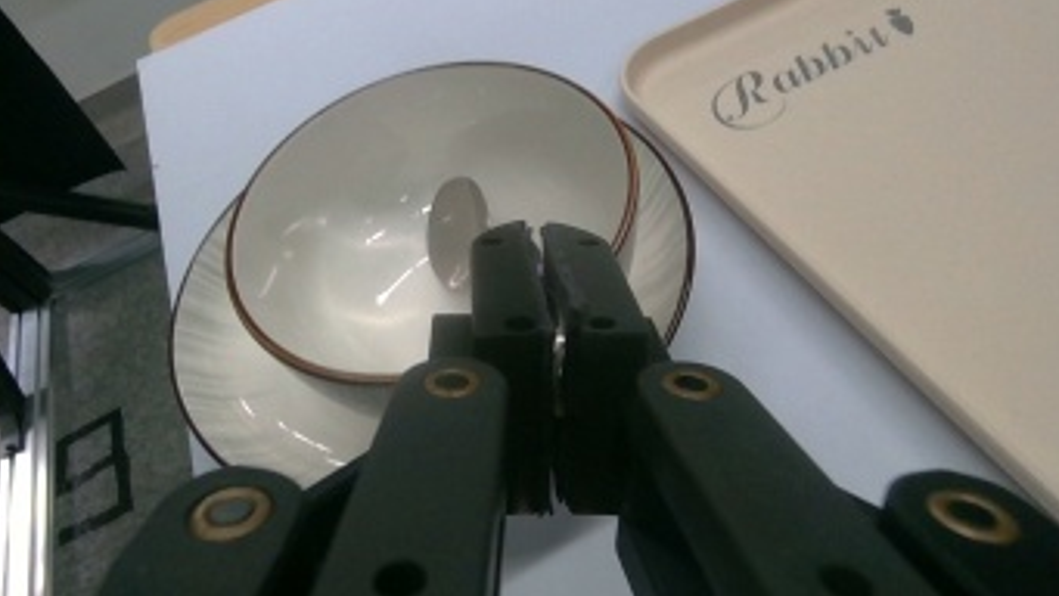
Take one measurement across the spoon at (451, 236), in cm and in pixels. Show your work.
Actual size ~ 3.4 cm
Opposite edges: (437, 279), (470, 181)
Size in pixels = sqrt((470 - 437)**2 + (279 - 181)**2) = 103 px
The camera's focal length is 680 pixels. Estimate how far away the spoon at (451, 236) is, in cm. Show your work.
Distance from the camera = focal length * actual size / size in pixels = 680 * 3.4 / 103 = 22.4 cm
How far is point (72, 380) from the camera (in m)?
1.216
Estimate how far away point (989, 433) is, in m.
0.177
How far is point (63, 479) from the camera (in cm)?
108.2
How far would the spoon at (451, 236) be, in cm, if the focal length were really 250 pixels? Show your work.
Distance from the camera = focal length * actual size / size in pixels = 250 * 3.4 / 103 = 8.3 cm
